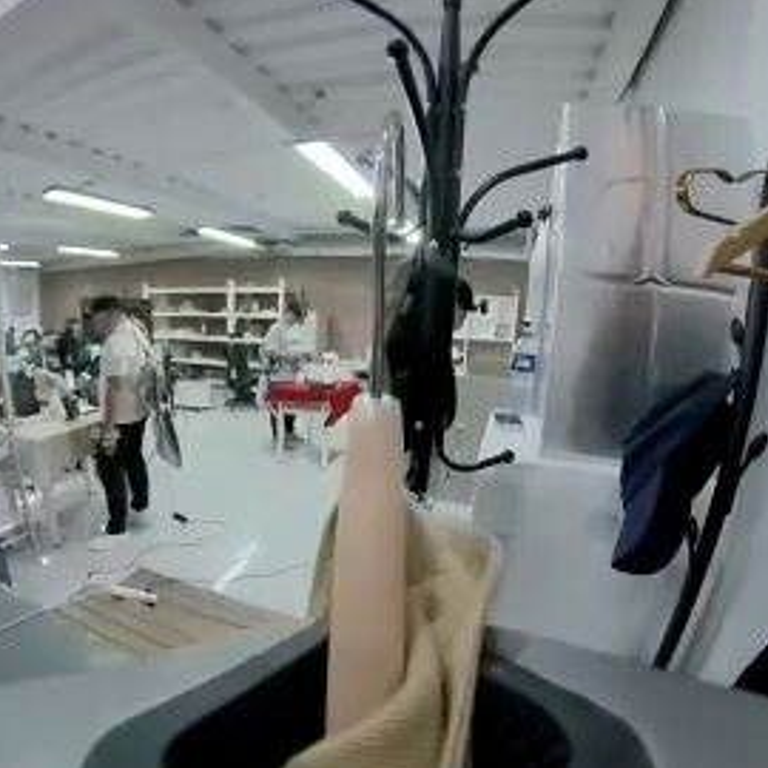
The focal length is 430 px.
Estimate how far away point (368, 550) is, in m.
0.082
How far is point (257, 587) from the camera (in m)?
2.243
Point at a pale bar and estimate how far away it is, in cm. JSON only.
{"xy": [365, 524], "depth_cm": 8.6}
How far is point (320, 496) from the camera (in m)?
3.413
